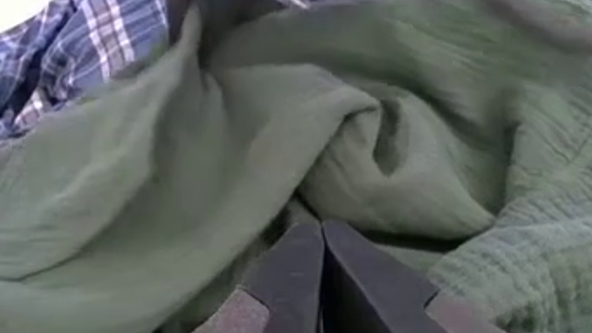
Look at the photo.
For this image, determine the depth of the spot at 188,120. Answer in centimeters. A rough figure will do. Around 26 cm
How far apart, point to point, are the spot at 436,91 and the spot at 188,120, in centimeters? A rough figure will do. Around 12 cm
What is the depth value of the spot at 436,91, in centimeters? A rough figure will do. Around 28 cm
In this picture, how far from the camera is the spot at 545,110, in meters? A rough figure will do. Around 0.27 m
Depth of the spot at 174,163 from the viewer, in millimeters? Around 254 mm
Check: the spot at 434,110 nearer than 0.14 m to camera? No
